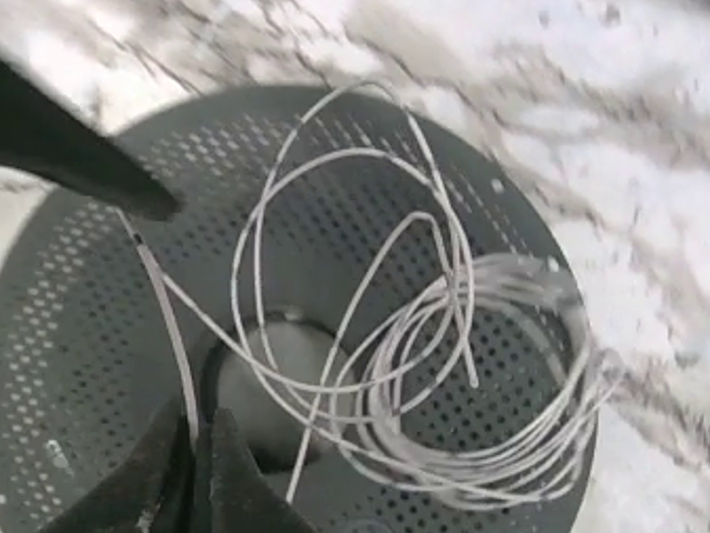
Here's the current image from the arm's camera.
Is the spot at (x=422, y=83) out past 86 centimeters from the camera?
No

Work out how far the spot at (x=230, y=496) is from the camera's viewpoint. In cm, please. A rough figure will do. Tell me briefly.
Looks like 10 centimeters.

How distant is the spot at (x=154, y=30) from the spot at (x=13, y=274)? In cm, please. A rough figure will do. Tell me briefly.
14 centimeters

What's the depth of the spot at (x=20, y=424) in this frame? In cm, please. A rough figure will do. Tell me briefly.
Approximately 26 centimeters.

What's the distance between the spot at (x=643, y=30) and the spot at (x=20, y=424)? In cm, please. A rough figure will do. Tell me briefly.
Roughly 28 centimeters.

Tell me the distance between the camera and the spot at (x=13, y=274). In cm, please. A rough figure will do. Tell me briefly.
Close to 27 centimeters.

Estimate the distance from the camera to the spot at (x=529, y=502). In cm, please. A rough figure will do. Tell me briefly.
Maybe 25 centimeters.

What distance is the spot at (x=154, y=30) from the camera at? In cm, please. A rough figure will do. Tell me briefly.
Somewhere near 35 centimeters.

